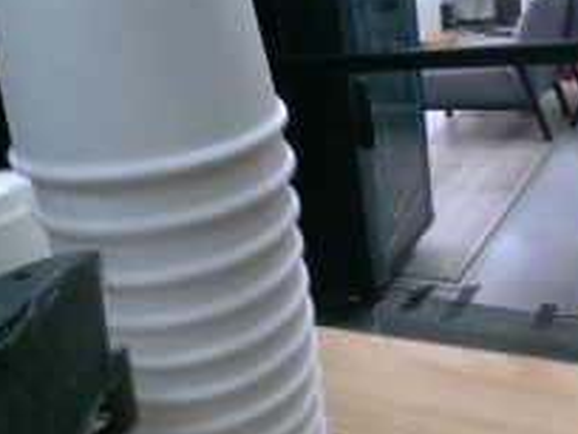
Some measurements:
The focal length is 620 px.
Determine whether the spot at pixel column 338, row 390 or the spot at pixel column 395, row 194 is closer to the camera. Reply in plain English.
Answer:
The spot at pixel column 338, row 390, by the look of it.
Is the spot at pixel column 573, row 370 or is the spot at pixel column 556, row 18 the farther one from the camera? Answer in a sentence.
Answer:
I think the spot at pixel column 556, row 18.
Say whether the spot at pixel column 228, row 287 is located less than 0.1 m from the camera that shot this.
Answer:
Nope.
